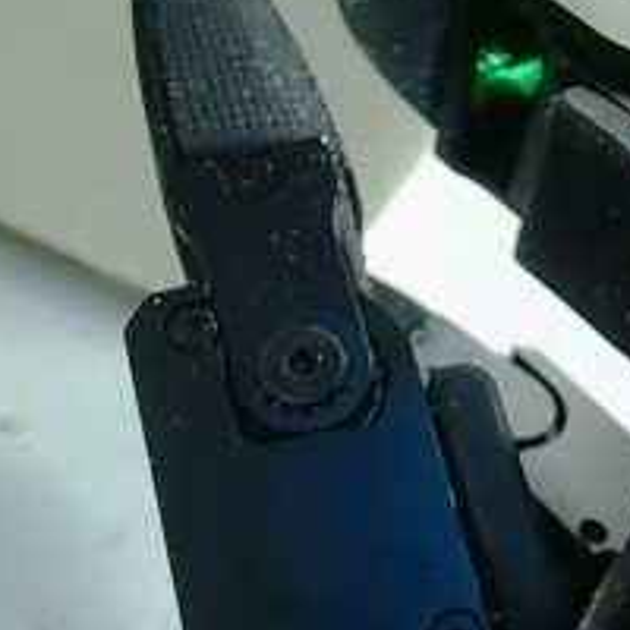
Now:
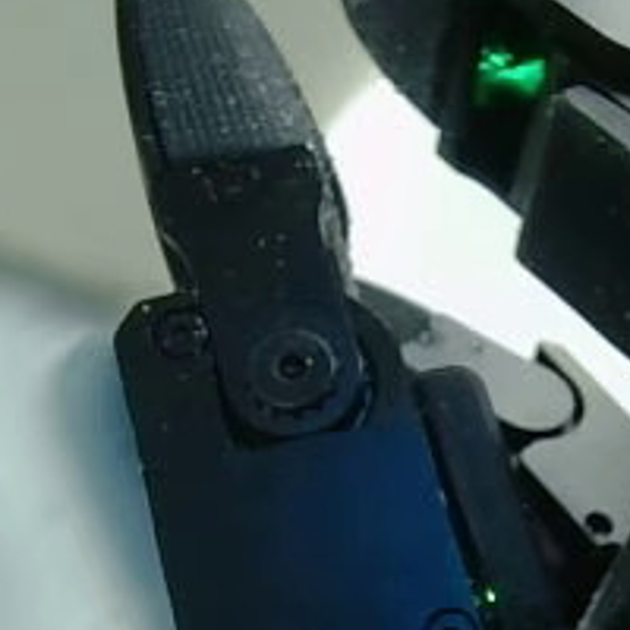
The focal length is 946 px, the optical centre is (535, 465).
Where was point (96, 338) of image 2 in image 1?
hidden
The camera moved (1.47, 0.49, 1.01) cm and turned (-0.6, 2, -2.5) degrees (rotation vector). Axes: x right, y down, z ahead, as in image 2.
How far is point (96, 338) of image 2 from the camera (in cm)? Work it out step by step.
Same point in image 1: hidden, so can't triangulate
Depth by eye ≈ 24.2 cm
